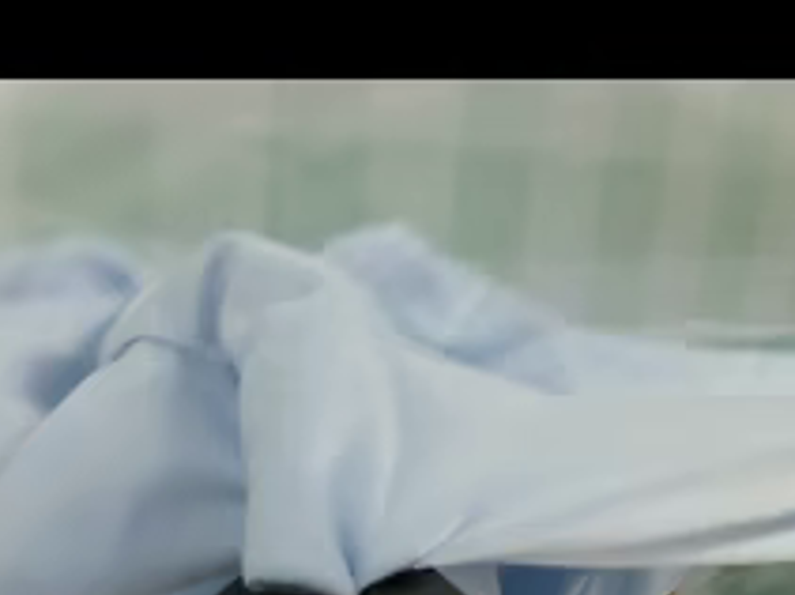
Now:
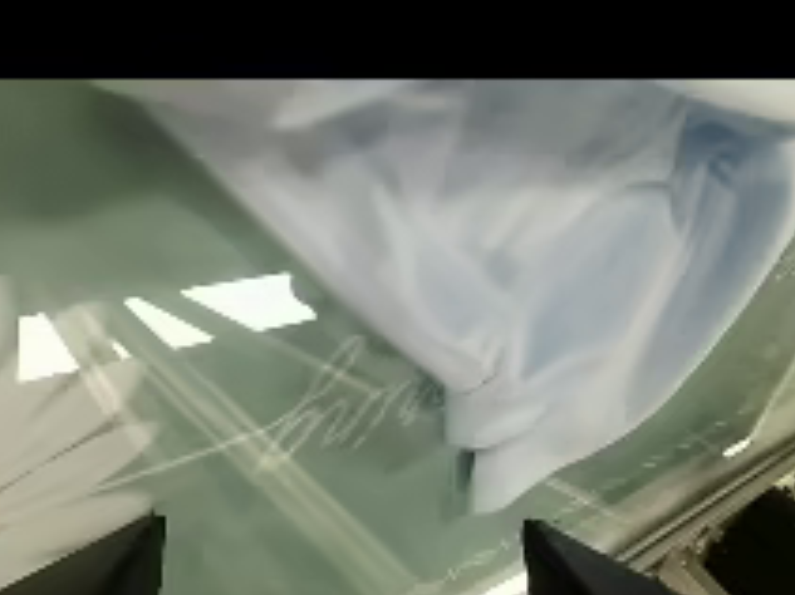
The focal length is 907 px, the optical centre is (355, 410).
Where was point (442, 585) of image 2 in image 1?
out of view
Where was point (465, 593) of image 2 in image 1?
out of view
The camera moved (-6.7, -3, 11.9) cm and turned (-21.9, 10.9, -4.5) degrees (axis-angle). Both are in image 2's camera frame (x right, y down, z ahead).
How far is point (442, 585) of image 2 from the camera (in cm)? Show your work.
Same point in image 1: out of view, so can't triangulate
Depth by eye ≈ 37.6 cm
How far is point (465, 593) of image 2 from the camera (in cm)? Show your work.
Same point in image 1: out of view, so can't triangulate
Depth by eye ≈ 39.7 cm
